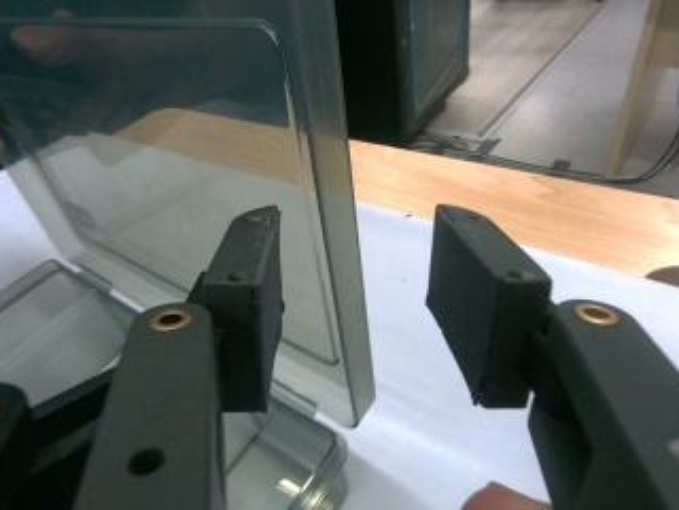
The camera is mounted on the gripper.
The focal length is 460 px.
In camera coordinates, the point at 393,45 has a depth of 133.2 centimeters.
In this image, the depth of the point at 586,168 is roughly 147.9 centimeters.
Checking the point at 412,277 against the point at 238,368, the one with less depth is the point at 238,368.
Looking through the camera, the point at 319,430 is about 14.4 centimeters away.
